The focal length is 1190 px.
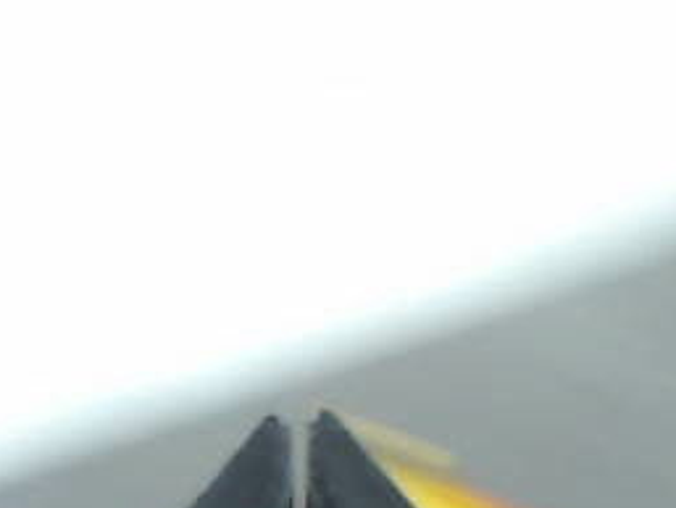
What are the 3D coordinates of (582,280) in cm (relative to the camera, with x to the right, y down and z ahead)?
(17.3, 1.8, 85.4)

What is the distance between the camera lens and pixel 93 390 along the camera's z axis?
0.80m

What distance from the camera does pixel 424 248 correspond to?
858 mm

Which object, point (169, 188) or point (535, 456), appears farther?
point (169, 188)

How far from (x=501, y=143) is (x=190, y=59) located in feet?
0.79

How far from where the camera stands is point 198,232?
2.578 feet

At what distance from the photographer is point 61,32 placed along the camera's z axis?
70.4cm

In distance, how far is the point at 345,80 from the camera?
78.4 cm

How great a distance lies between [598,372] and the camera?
2.476 ft

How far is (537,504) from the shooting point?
2.159 ft

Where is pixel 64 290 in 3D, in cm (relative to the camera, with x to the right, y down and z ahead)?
(-17.5, 2.4, 76.4)

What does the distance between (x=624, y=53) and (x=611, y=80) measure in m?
0.02

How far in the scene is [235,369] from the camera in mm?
830

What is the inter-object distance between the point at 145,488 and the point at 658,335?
0.34m

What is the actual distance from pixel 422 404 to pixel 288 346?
12.4 centimetres

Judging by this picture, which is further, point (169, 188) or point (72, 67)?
point (169, 188)

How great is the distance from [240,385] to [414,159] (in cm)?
19.6

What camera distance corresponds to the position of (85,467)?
76.3 centimetres

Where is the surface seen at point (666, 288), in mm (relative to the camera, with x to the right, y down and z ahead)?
(223, 23, 824)

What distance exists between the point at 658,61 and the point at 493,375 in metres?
0.27
